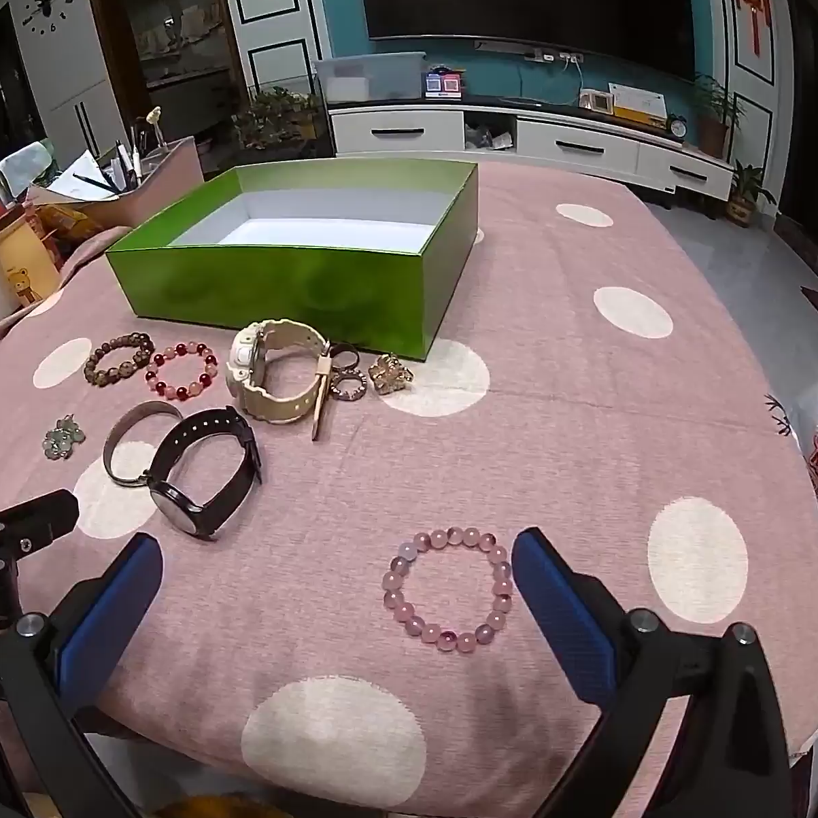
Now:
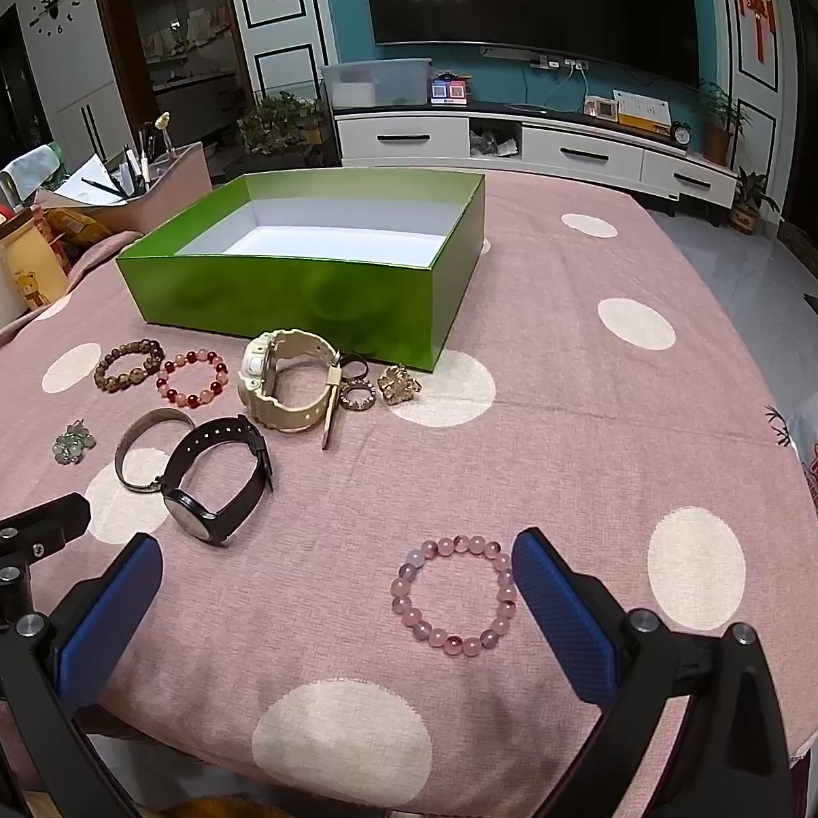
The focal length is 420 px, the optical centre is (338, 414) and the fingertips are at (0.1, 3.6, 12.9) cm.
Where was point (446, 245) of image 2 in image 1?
[437, 231]
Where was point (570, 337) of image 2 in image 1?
[564, 325]
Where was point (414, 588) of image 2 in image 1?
[406, 582]
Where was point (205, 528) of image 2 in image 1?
[192, 522]
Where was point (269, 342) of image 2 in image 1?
[258, 332]
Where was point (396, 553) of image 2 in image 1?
[387, 546]
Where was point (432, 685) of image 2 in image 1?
[425, 682]
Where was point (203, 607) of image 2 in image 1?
[191, 603]
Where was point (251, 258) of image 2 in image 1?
[239, 248]
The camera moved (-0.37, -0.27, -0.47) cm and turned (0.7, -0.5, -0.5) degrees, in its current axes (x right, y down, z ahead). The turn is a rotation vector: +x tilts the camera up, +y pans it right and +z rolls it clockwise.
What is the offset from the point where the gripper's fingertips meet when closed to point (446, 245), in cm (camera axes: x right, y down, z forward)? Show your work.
Match in image 1: (437, 231)
Lens distortion: too large to triangulate
Depth: about 22.6 cm
Right of the camera: about 6.3 cm
Down from the camera: about -9.9 cm
Offset = (right, down, depth) - fingertips = (6.3, -9.9, 22.6) - (0.1, 3.6, 12.9) = (6.2, -13.5, 9.7) cm
Between the fingers? no
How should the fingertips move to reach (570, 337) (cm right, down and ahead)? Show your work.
Match in image 1: (564, 325)
Lens distortion: too large to triangulate
Depth: about 26.7 cm
Right of the camera: about 16.8 cm
Down from the camera: about -5.6 cm
Offset = (right, down, depth) - fingertips = (16.8, -5.6, 26.7) - (0.1, 3.6, 12.9) = (16.7, -9.2, 13.8) cm
Between the fingers? no
